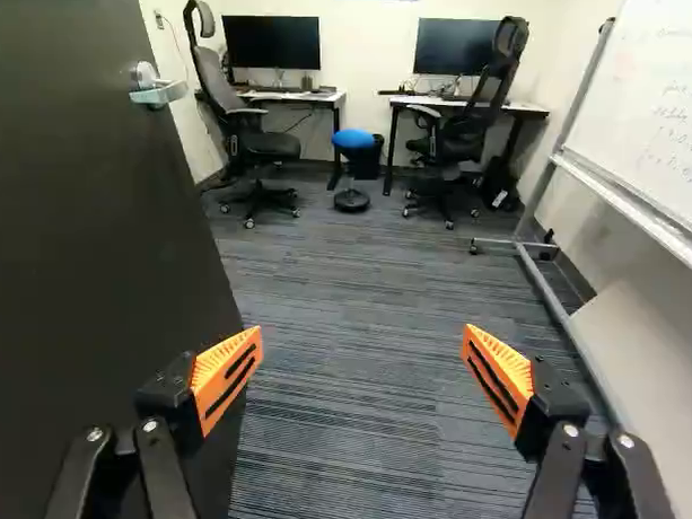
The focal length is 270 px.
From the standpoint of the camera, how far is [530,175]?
2.23m

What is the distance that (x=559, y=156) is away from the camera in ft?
4.49

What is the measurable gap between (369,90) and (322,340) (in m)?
2.41

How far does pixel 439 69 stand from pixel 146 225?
8.300 feet

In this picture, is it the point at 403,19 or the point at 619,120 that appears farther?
the point at 403,19

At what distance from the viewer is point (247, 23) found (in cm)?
228.3

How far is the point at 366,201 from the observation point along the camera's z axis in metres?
2.30

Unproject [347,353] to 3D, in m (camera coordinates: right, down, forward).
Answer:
(0.005, 0.426, 1.198)

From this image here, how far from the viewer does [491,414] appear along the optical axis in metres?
0.98

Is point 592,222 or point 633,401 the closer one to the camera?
point 633,401

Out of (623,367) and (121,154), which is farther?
(623,367)

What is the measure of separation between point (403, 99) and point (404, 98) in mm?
61

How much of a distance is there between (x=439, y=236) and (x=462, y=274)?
0.44 meters

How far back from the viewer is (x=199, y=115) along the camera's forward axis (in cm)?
242.9

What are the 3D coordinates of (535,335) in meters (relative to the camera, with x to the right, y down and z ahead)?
(0.933, 0.375, 1.271)

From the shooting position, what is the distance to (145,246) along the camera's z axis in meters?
0.56

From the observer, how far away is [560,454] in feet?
0.29
